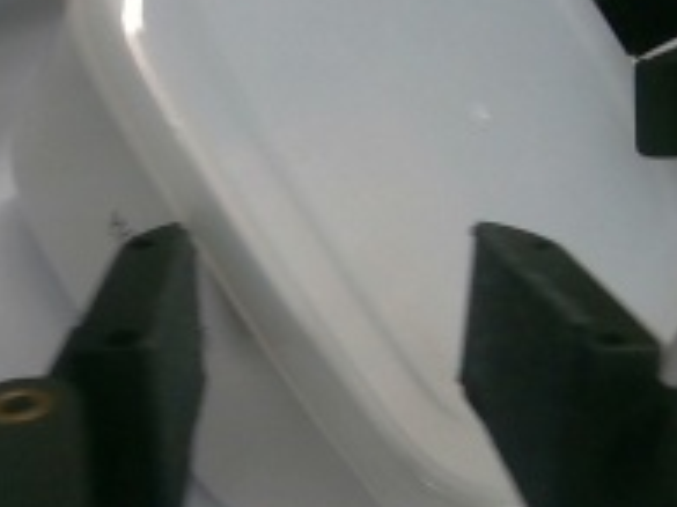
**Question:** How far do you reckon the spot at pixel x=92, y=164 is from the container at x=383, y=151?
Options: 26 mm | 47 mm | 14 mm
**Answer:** 47 mm

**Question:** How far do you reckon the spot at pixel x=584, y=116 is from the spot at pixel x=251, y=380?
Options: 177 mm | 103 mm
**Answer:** 103 mm

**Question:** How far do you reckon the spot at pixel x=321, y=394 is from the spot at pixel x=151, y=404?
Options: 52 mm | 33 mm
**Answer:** 33 mm

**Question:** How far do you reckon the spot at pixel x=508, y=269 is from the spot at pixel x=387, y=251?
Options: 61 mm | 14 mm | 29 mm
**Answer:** 29 mm

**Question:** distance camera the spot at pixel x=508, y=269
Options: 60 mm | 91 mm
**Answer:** 91 mm

